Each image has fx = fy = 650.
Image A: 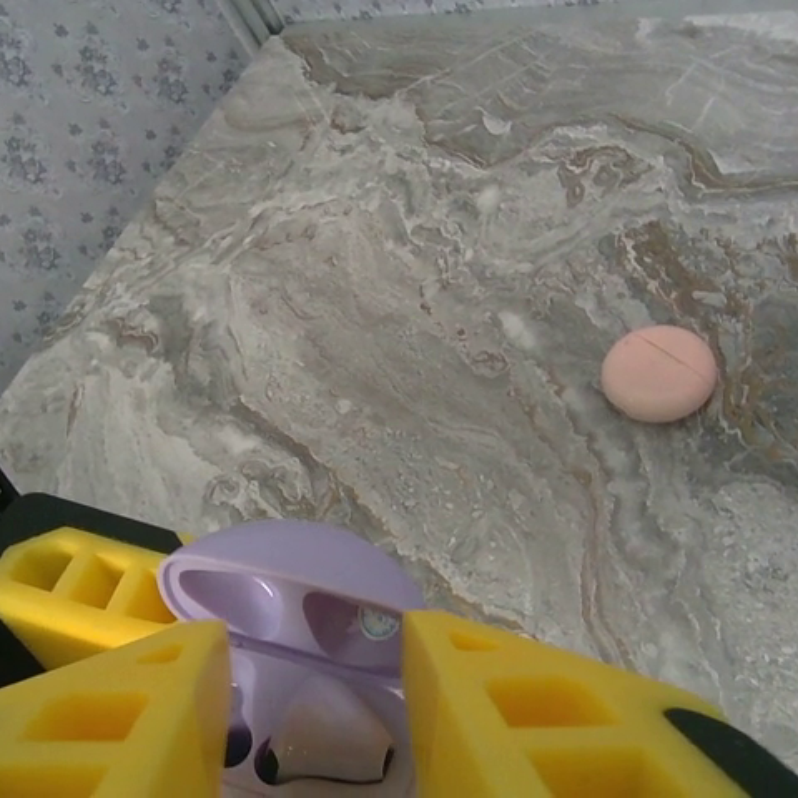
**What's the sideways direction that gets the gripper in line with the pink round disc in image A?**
Right.

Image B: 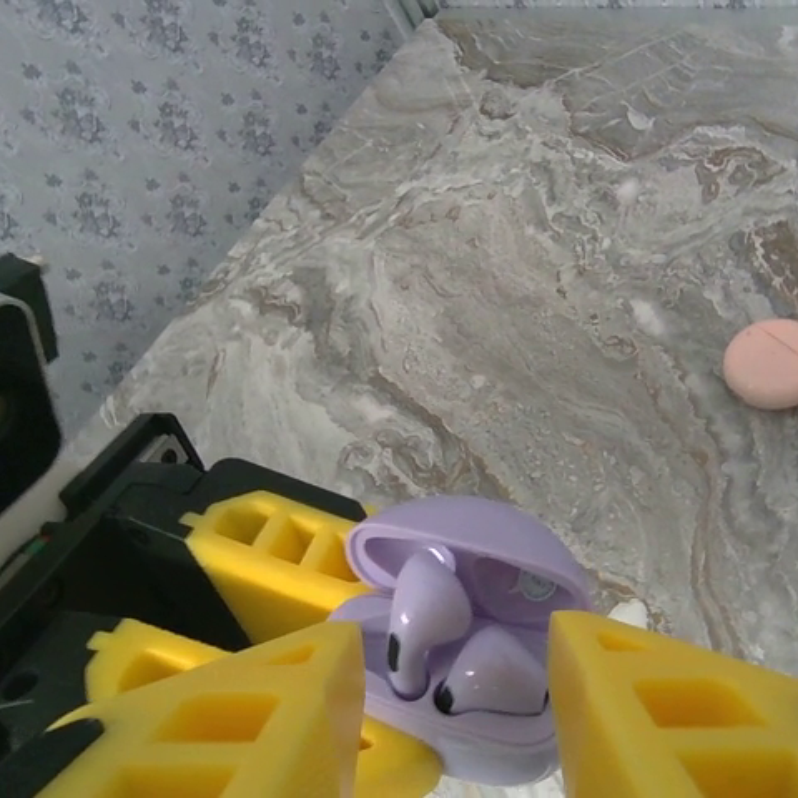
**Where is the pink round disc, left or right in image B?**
Right.

